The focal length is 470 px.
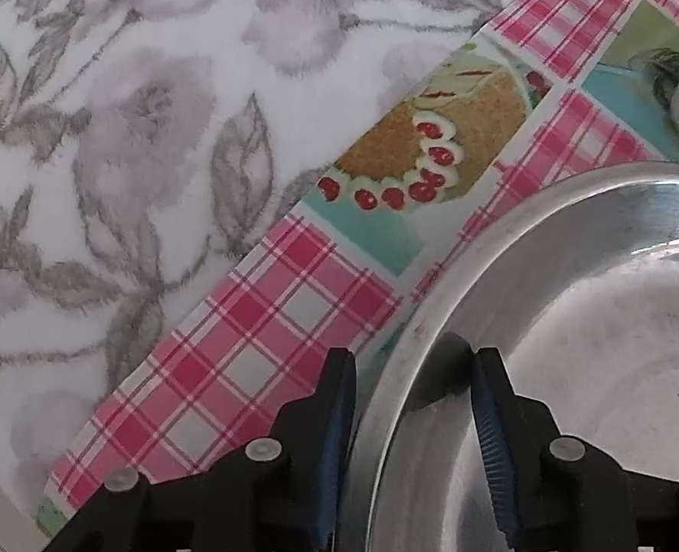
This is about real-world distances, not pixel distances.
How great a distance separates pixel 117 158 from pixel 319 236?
0.274 ft

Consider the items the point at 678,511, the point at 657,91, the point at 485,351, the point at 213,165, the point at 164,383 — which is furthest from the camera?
the point at 657,91

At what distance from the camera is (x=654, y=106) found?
17.8cm

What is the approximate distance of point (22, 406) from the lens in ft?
0.432

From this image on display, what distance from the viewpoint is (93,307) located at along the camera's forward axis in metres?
0.144

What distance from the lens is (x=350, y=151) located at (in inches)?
6.40

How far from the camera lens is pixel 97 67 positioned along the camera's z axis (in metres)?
0.170

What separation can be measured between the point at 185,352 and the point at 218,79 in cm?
10.4

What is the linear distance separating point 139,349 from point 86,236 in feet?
0.151

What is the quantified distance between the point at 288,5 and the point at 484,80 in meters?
0.092

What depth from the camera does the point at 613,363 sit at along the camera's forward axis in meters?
0.128

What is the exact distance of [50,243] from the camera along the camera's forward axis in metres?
0.149

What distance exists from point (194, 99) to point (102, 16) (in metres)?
0.081

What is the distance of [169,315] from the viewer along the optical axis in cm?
14.4

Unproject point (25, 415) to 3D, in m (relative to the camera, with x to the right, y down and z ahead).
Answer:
(-0.110, 0.049, 0.131)

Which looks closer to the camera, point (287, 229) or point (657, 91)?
point (287, 229)

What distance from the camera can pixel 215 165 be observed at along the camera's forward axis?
159 mm

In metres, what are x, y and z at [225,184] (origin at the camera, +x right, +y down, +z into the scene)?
(-0.040, -0.031, 0.158)

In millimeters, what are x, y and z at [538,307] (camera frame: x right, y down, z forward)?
(59, 10, 131)

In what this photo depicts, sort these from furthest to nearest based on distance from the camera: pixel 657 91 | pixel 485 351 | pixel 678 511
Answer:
1. pixel 657 91
2. pixel 485 351
3. pixel 678 511

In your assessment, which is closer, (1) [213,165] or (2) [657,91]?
(1) [213,165]

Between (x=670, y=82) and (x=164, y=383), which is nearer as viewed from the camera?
(x=164, y=383)

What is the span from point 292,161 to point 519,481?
0.416 ft
